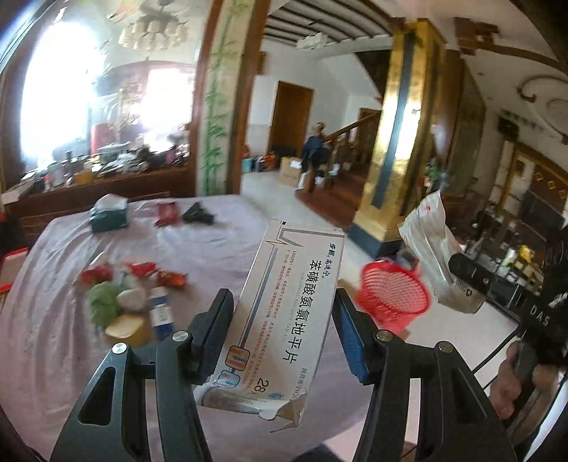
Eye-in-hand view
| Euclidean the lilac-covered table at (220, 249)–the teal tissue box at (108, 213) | 41 centimetres |
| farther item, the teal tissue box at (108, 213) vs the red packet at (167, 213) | The red packet |
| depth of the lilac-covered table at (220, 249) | 58 centimetres |
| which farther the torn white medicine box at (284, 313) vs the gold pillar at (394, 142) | The gold pillar |
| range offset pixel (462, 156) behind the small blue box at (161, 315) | 231 centimetres |
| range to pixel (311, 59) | 389 centimetres |
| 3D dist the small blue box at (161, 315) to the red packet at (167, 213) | 46 centimetres |
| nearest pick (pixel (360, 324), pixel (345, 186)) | Pixel (360, 324) |
